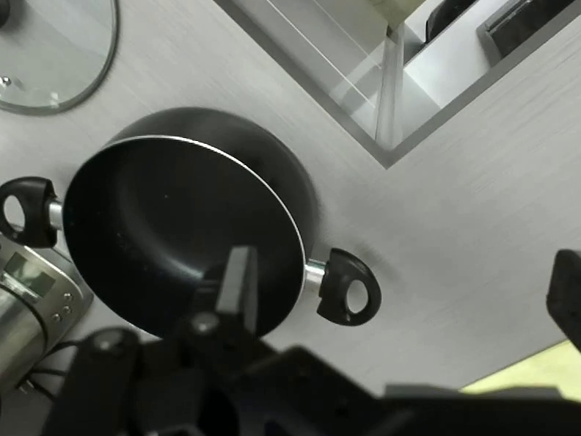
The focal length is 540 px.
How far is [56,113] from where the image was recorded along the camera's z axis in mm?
588

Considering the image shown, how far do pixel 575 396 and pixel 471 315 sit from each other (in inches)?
6.78

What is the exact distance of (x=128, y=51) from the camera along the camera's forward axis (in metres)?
0.53

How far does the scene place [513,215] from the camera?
1.785 ft

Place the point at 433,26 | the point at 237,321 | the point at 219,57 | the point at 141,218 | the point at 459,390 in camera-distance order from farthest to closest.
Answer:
the point at 433,26 > the point at 459,390 > the point at 141,218 > the point at 219,57 > the point at 237,321

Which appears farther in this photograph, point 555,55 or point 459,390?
point 459,390

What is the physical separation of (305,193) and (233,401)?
42.6 centimetres

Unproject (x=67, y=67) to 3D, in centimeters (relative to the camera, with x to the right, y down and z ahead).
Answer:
(-22.9, -15.5, 55.4)

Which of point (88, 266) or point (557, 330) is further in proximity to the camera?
point (557, 330)

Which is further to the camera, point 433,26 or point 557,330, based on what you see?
point 433,26

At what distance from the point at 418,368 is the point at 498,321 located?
121 millimetres

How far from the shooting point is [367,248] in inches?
23.52

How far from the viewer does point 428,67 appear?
88.0 cm

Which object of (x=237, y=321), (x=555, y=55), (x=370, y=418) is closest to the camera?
(x=370, y=418)

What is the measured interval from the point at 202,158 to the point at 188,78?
0.08 m

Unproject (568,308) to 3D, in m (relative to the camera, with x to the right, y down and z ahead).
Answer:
(0.078, 0.025, 0.150)

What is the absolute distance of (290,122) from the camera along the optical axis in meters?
0.53

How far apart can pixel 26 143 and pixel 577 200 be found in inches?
23.41

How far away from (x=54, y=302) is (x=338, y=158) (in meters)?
0.42

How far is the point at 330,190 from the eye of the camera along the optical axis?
56.6 centimetres

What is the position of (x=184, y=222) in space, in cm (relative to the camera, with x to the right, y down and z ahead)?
(-11.9, 0.5, 60.7)

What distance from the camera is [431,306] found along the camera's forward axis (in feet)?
2.04

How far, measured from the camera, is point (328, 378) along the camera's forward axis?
0.303 ft
